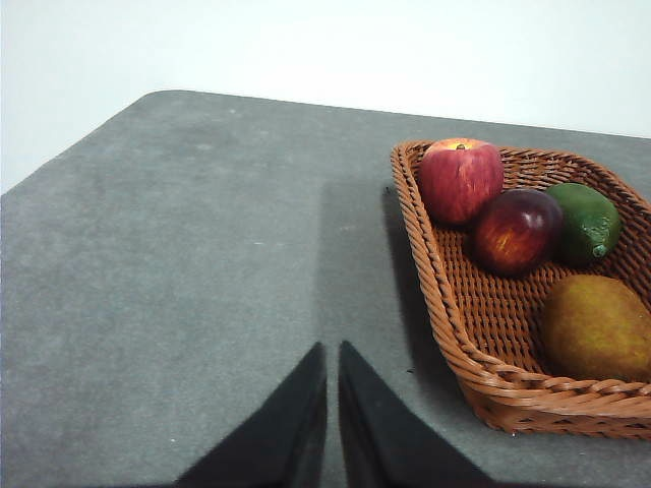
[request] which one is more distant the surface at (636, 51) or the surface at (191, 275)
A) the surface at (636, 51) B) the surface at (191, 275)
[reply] A) the surface at (636, 51)
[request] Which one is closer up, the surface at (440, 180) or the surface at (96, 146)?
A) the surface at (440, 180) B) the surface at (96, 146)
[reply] A) the surface at (440, 180)
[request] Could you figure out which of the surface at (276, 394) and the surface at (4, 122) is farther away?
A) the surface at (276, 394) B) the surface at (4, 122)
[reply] B) the surface at (4, 122)
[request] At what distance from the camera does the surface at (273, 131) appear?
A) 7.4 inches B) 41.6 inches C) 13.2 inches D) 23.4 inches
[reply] D) 23.4 inches
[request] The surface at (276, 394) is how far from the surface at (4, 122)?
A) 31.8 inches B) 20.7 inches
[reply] A) 31.8 inches
